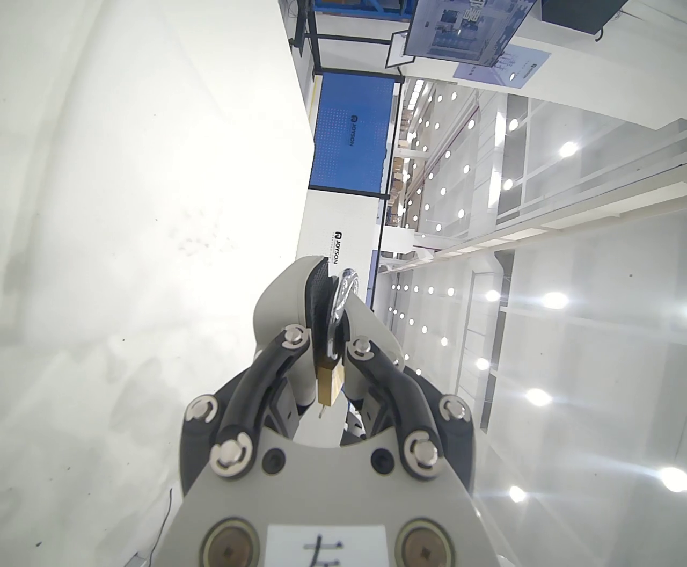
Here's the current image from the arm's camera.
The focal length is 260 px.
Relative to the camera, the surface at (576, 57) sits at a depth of two hundred thirty-one centimetres.
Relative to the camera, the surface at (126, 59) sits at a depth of thirteen centimetres.
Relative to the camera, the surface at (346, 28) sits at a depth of two hundred fifty-seven centimetres.
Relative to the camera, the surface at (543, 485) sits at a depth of six hundred five centimetres.
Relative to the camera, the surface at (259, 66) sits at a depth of twenty-nine centimetres.
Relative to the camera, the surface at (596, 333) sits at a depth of five hundred fifty-one centimetres.
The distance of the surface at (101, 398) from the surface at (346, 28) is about three hundred sixty-nine centimetres.
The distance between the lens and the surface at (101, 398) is sixteen centimetres.
